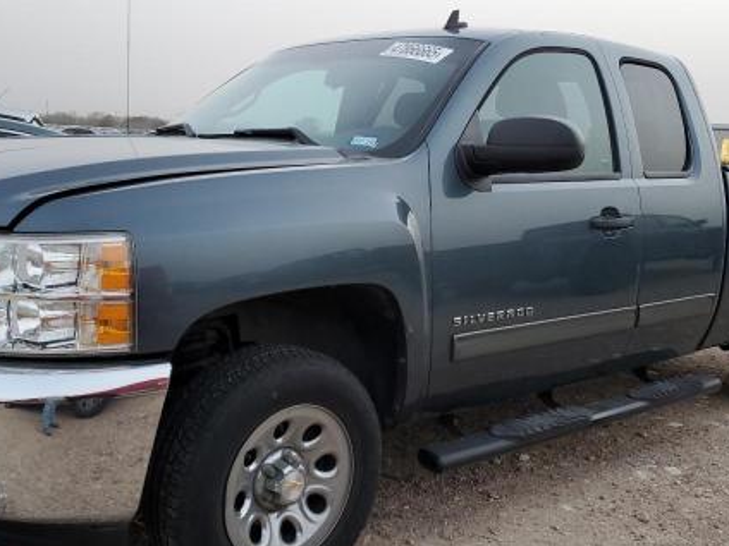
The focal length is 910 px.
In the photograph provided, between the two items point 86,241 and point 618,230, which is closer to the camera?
point 86,241

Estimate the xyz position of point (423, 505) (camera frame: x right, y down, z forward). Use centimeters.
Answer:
(23, 92, 355)

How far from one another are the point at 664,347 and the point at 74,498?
2.85 m

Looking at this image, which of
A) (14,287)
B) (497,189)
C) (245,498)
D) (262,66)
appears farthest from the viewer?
(262,66)

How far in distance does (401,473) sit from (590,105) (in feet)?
5.68

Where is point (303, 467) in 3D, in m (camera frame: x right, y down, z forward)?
(-0.19, 0.59, 2.73)

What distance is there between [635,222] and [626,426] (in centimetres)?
146

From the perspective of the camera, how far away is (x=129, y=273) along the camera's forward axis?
7.40 ft

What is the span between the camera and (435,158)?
3.05 m

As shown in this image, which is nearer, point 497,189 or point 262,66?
point 497,189

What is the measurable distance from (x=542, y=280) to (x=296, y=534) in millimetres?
1290

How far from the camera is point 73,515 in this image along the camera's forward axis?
2.27m

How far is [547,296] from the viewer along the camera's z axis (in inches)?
132

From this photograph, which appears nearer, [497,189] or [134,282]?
[134,282]

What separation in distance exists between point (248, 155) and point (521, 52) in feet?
4.31

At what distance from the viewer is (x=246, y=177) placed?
8.47ft

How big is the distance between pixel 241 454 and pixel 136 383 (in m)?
0.45

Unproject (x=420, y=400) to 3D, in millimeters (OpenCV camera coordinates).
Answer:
(191, 440, 3111)

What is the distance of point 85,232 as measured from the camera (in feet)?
7.32

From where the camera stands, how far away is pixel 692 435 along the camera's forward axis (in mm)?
4640

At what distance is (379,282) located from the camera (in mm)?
2801

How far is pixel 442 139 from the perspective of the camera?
3.09 metres

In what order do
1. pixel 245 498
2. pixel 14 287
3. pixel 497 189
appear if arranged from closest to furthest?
pixel 14 287
pixel 245 498
pixel 497 189
